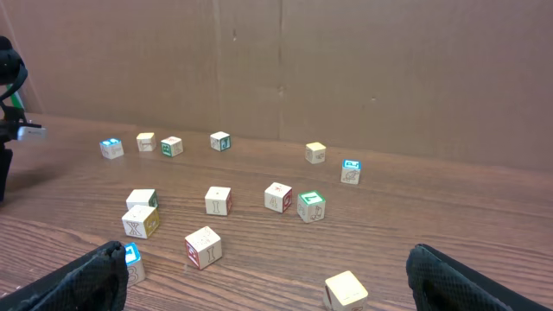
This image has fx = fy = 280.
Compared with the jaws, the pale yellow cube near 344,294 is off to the right.
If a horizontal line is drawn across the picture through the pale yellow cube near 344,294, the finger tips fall above it.
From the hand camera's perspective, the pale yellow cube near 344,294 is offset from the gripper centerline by 6in down.
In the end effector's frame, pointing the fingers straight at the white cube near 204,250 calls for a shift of 3in to the left and 6in down.
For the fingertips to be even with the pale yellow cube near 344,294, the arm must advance 4in.
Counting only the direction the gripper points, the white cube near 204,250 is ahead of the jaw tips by 6in.
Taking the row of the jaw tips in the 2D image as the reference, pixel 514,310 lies below it.
